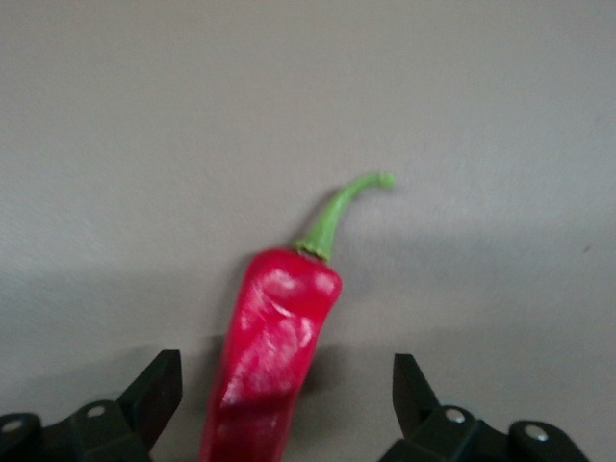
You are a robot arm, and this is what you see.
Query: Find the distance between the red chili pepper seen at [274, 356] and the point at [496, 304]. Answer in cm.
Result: 12.2 centimeters.
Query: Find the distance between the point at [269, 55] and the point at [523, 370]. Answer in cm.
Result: 20.8 centimeters.
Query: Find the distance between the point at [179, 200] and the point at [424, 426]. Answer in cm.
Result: 13.4 centimeters.
